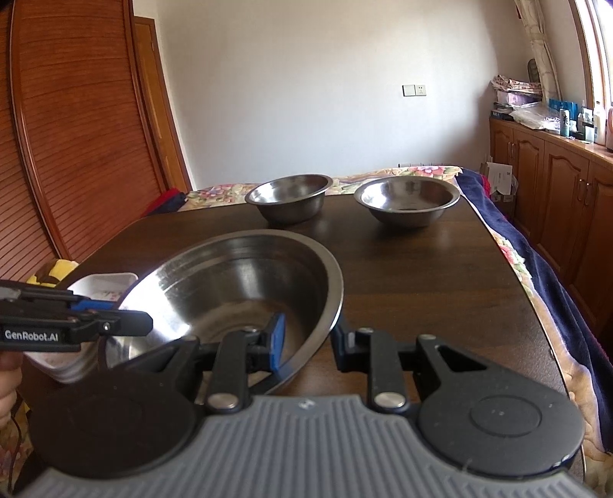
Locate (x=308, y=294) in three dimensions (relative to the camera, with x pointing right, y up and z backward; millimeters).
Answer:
(-1, -23, -163)

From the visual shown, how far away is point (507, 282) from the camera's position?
20.9 centimetres

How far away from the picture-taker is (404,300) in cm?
22.1

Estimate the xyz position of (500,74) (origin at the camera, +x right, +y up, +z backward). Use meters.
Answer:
(1.363, 1.294, -1.384)

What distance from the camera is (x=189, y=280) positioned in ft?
0.611

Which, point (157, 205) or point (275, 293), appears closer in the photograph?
point (275, 293)

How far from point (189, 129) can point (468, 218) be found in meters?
2.375

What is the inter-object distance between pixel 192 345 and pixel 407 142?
2.083 meters

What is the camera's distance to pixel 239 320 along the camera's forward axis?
183mm

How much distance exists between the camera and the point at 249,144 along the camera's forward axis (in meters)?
2.076

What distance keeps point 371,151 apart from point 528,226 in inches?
47.37

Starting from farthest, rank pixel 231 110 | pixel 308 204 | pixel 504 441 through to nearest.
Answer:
pixel 231 110, pixel 308 204, pixel 504 441

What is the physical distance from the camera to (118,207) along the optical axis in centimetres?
102.4

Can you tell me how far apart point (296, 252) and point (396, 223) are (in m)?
0.178

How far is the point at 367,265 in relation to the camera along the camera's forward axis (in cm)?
27.2

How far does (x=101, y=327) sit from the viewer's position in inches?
5.52

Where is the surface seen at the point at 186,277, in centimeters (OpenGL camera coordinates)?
(-8.7, -1.6, -18.6)

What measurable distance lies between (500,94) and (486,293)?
1957 mm

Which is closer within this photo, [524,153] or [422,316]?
[422,316]

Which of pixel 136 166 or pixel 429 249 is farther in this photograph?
pixel 136 166

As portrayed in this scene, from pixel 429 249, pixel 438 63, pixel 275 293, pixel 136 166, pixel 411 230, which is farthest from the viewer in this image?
pixel 438 63

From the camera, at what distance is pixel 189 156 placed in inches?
87.09

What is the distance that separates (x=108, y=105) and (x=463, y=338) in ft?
4.687
